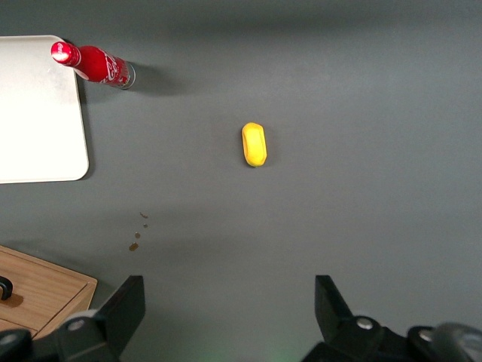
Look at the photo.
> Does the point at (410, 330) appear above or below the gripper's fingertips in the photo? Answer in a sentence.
The point at (410, 330) appears below the gripper's fingertips in the photo.
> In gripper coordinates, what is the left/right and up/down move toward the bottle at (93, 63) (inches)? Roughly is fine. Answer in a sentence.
It's 8 in to the left and 7 in up in the gripper's frame.
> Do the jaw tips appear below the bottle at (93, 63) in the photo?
Yes.
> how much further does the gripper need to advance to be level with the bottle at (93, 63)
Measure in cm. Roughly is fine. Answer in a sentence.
Ignoring sideways offset, the bottle at (93, 63) is ahead of the fingertips along the tool axis by 28 cm.
